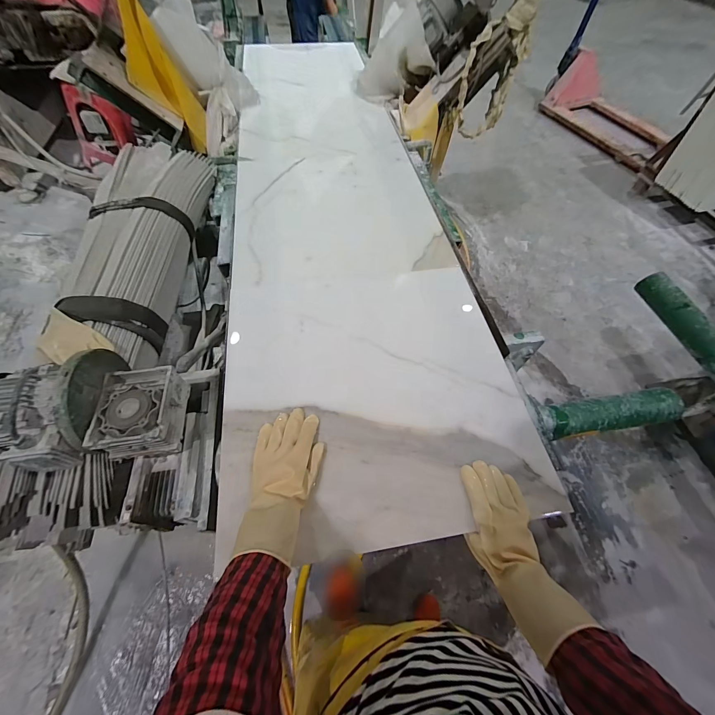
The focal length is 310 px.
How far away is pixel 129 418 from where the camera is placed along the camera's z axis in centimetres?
54.5

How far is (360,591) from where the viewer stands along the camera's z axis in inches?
42.98

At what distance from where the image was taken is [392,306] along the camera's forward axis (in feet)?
2.573

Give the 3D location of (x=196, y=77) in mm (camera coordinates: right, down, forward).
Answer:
(-607, -1056, 1176)

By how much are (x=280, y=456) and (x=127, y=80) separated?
1414 millimetres

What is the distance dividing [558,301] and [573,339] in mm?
266

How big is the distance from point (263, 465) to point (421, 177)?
3.426 feet

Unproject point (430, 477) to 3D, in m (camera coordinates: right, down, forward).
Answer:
(0.132, 0.216, 0.565)

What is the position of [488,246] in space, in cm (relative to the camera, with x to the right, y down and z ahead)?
(84.9, -72.1, 202.9)

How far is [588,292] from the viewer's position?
1.878m

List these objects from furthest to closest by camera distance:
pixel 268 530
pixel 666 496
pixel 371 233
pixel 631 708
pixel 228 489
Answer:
pixel 666 496
pixel 371 233
pixel 228 489
pixel 268 530
pixel 631 708

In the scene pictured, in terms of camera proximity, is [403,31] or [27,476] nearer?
[27,476]

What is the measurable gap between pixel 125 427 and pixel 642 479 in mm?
1851

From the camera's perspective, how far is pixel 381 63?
4.308ft

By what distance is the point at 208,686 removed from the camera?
0.245 metres

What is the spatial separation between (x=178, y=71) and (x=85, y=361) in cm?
121.9

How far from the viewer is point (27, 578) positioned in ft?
3.396

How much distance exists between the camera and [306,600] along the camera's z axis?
3.491 ft

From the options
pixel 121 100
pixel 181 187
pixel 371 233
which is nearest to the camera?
pixel 371 233

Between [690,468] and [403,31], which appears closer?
[403,31]

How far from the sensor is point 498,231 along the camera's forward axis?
209.9 centimetres

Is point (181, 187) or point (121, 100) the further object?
point (121, 100)

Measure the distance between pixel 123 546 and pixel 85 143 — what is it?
6.782 ft
